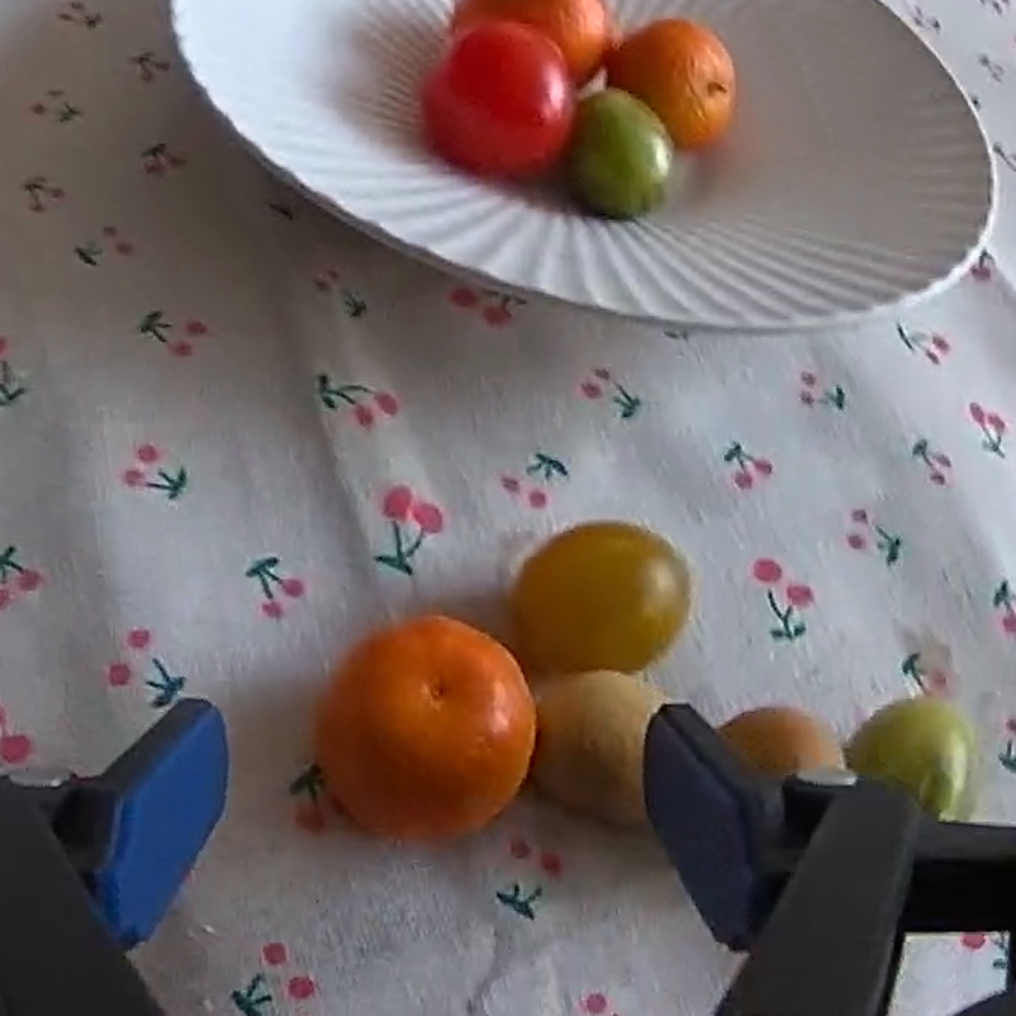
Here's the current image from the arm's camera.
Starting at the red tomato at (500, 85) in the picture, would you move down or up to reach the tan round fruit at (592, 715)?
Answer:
down
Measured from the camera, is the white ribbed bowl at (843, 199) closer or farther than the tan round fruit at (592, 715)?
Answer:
farther
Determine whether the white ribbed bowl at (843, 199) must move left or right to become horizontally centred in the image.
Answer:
left
